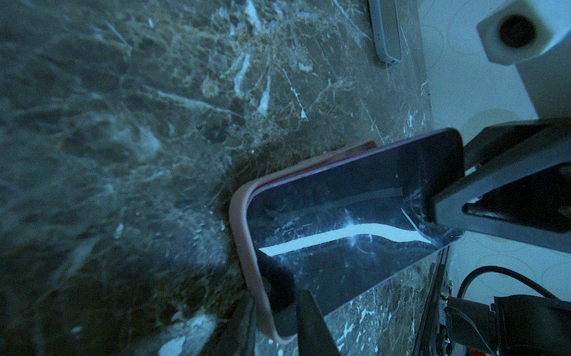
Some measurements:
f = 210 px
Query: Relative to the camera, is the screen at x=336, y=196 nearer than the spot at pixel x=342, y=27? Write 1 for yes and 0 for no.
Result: 1
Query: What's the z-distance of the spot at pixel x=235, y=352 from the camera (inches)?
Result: Approx. 2.4 inches.
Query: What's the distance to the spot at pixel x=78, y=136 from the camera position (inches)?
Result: Approx. 2.3 inches.
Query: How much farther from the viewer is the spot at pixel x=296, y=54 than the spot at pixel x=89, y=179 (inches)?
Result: Approx. 3.2 inches.
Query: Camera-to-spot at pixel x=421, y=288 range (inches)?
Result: Approx. 12.8 inches.
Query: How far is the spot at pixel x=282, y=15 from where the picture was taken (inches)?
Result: Approx. 5.3 inches.
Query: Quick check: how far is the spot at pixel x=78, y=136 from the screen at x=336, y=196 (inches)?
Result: Approx. 4.0 inches.
